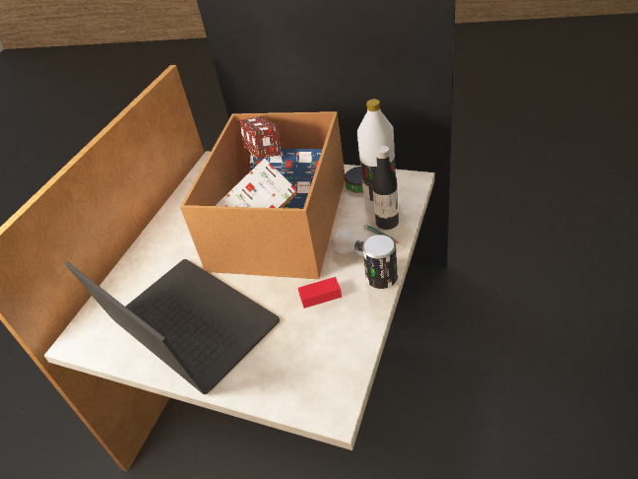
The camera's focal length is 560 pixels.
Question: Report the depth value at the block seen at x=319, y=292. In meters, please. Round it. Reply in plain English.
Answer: From the lens, the block seen at x=319, y=292 is about 1.3m away.

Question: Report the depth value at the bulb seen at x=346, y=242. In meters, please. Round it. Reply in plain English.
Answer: From the lens, the bulb seen at x=346, y=242 is about 1.4m away.

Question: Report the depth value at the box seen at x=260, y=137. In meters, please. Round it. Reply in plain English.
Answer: From the lens, the box seen at x=260, y=137 is about 1.4m away.

